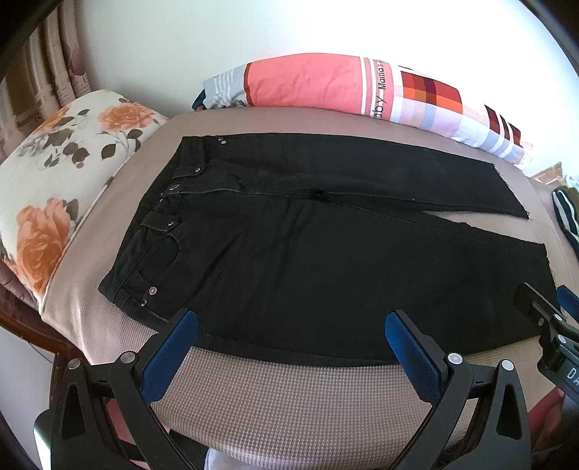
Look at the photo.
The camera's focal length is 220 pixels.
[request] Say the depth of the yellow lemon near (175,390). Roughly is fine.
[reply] I can't find the yellow lemon in this picture.
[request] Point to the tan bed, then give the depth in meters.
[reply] (290,397), 0.17 m
